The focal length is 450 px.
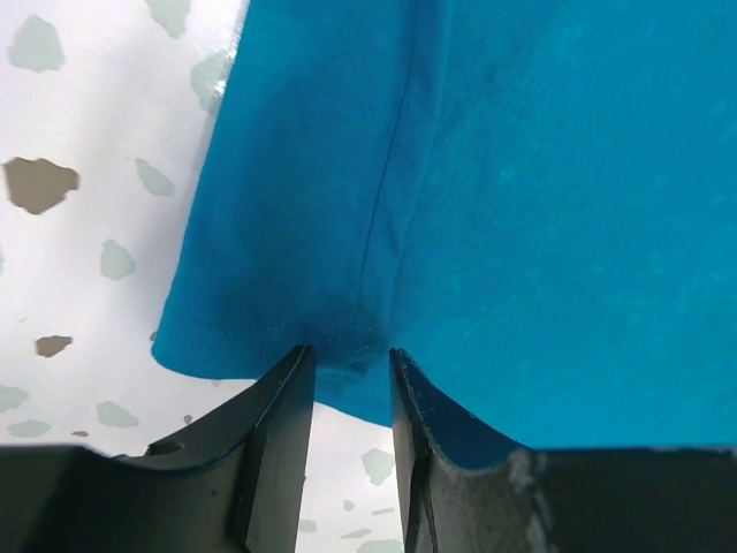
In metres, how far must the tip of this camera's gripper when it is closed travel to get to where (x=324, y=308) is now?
0.018

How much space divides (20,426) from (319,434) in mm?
109

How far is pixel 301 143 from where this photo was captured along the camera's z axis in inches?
4.82

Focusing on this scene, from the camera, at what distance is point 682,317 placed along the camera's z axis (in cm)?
17.3

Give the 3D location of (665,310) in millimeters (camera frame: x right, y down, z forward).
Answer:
(111, 12, 170)

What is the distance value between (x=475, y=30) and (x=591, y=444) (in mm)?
185

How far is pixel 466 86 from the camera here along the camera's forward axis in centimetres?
12.0

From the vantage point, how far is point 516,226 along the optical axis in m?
0.143

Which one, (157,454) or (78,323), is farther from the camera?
(78,323)

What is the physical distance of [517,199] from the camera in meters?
0.139

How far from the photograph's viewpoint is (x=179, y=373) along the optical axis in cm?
15.8

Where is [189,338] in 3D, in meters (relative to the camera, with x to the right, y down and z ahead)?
(-0.061, 0.019, 0.145)

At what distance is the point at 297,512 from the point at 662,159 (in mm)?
147

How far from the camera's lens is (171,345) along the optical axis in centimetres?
14.6

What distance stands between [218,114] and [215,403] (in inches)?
4.13

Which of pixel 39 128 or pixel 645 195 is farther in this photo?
pixel 645 195

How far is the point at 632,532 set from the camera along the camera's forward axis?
0.030 m

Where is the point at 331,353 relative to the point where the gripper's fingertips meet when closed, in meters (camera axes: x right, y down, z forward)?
(-0.007, 0.001, 0.007)

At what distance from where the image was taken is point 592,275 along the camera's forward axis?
0.157 m

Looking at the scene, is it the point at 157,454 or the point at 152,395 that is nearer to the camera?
the point at 157,454

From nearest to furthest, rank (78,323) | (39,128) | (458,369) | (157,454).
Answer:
1. (157,454)
2. (39,128)
3. (78,323)
4. (458,369)

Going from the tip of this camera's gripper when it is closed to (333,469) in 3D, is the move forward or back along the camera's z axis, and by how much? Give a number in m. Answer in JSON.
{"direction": "forward", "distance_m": 0.047}

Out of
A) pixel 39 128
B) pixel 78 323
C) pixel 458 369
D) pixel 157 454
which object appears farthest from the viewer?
pixel 458 369

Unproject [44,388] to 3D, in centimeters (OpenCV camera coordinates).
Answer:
(-11.5, 3.8, 15.4)

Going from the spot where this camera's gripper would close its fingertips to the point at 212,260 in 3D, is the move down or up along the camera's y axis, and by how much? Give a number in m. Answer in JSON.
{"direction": "up", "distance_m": 0.030}

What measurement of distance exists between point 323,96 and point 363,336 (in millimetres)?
78

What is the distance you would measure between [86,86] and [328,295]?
0.085 metres
